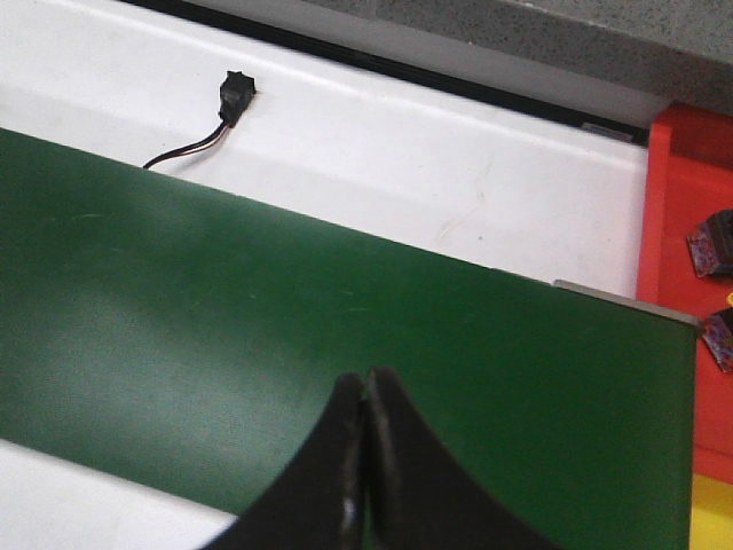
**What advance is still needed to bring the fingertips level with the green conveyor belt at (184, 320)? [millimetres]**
151 millimetres

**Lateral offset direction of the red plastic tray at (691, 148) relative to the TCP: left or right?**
right

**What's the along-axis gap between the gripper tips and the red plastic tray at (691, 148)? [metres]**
0.31 metres

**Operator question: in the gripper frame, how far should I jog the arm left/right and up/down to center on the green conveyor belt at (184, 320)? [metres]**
left: 0.09 metres, down: 0.05 metres

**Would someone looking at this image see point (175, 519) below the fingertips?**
yes

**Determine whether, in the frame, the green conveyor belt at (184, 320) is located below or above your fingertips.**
above

